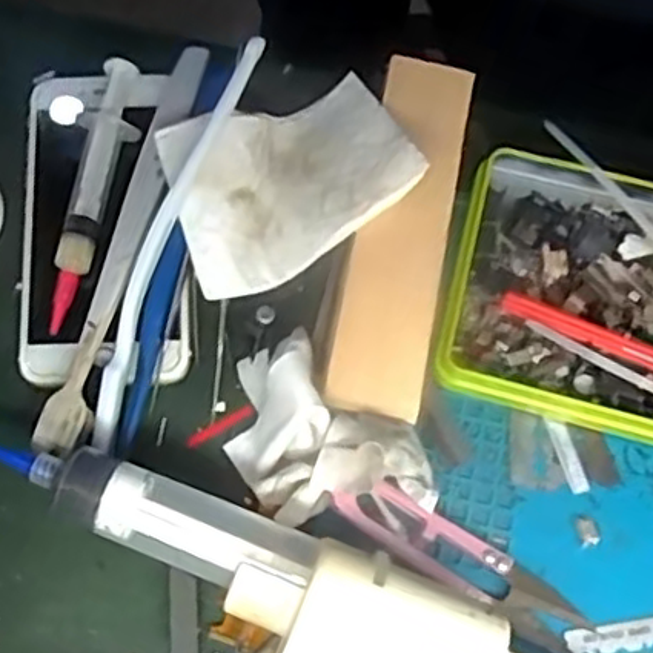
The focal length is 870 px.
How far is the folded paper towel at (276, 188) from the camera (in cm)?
33.5
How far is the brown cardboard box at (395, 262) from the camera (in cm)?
33.4
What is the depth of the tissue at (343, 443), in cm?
30.7
